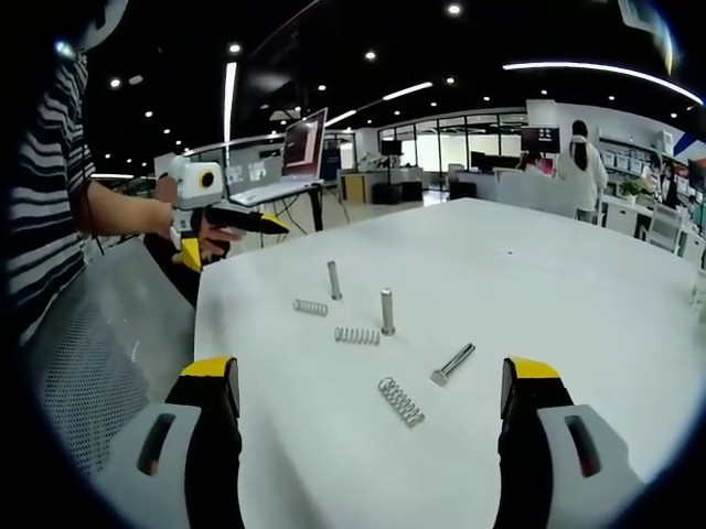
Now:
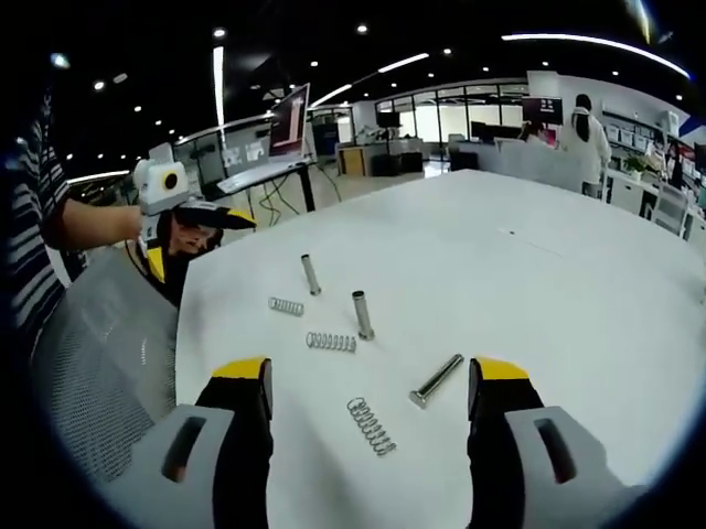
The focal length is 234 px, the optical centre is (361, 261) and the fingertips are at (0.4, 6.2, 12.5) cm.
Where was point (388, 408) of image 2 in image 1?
[413, 387]
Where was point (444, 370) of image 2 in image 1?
[459, 355]
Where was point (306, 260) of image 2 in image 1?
[331, 267]
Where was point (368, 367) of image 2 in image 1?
[392, 356]
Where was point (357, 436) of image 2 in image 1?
[389, 411]
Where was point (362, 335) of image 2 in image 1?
[384, 331]
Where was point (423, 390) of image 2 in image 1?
[443, 369]
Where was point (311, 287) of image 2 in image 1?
[333, 292]
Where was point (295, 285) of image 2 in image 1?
[317, 291]
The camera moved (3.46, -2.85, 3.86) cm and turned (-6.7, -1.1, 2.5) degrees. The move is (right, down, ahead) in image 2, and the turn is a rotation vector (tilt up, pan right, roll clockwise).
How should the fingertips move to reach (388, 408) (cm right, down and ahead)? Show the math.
Match in image 1: (413, 387)
Lens distortion: too large to triangulate
Estimated depth ≈ 16.2 cm
Right of the camera ≈ 2.2 cm
Down from the camera ≈ 12.0 cm
Offset = (right, down, depth) - fingertips = (2.2, 12.0, 16.2) - (0.4, 6.2, 12.5) = (1.8, 5.8, 3.7) cm
Would the fingertips close on that exact spot? no
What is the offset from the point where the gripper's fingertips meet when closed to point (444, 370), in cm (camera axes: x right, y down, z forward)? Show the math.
Match in image 1: (459, 355)
Lens distortion: noticeable, but triangulation still works here
Without the rotation = (459, 355) rotated by (6.7, 1.1, -2.5) degrees = (464, 321)
Shift in y = 321 - 370 = -49 px
Pixels from centre = 321 - 261 = 60 px
Depth = (focal length · move down - pixels from centre · move ahead) / shift = (234 · (-2.85) - 60 · 3.86) / (-49) = (-666.9 - 231.6) / (-49) = -898.5 / (-49) = 18.3 cm
Right of the camera ≈ 7.3 cm
Down from the camera ≈ 9.7 cm
Offset = (right, down, depth) - fingertips = (7.3, 9.7, 18.3) - (0.4, 6.2, 12.5) = (6.9, 3.5, 5.8) cm
Would the fingertips close on that exact spot? no
